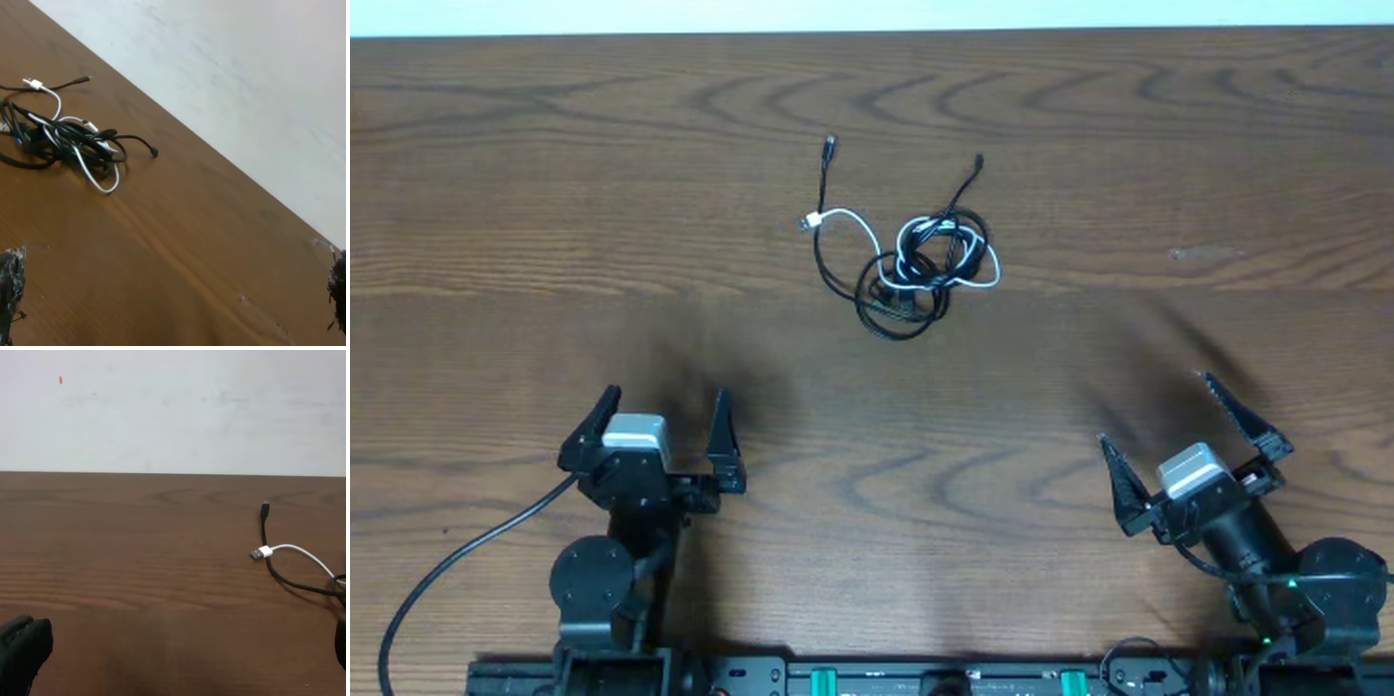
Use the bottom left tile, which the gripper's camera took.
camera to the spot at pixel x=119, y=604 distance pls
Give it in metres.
0.326 m.

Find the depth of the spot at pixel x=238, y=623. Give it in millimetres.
302 mm.

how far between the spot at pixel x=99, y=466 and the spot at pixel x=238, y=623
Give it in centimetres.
42.8 cm.

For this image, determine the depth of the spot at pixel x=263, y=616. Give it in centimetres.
30.9 cm.

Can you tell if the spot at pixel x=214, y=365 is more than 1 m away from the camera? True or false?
False.

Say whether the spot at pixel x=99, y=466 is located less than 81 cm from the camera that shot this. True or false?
True.

